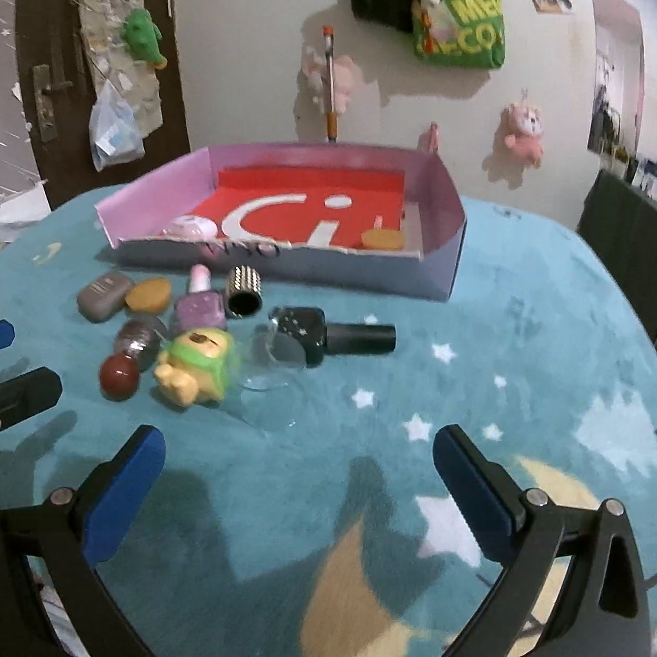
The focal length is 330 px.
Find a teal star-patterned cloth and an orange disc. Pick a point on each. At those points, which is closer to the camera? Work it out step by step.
Teal star-patterned cloth: pixel (537, 348), depth ≈ 18.5 cm
Orange disc: pixel (383, 239), depth ≈ 25.8 cm
Depths: 18.5 < 25.8
Closer to the camera: teal star-patterned cloth
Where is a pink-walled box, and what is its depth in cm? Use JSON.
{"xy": [452, 263], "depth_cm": 20.1}
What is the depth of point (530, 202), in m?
1.035
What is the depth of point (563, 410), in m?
0.147
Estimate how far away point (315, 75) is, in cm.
90.9
